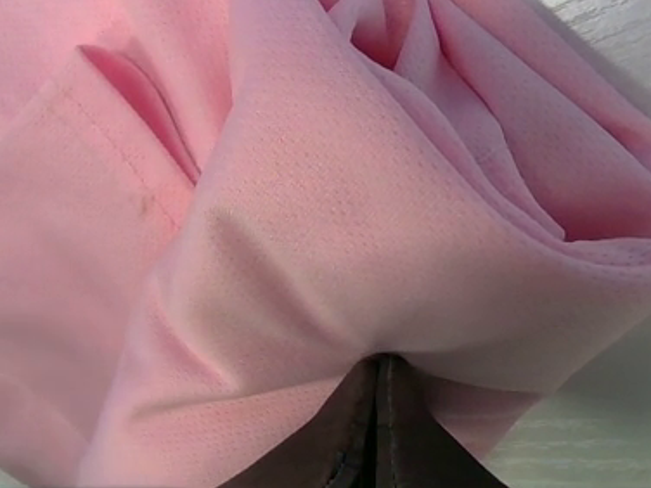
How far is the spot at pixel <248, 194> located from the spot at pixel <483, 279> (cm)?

My estimate is 4.7 centimeters.

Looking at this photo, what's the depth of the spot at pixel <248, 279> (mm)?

I'd estimate 140 millimeters.

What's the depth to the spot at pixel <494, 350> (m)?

It's roughly 0.129 meters from the lens.

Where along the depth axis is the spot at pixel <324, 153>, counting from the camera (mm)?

Approximately 124 millimeters.

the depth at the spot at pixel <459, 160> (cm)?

11.7 centimeters or so.

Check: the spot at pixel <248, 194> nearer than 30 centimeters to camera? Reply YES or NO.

YES

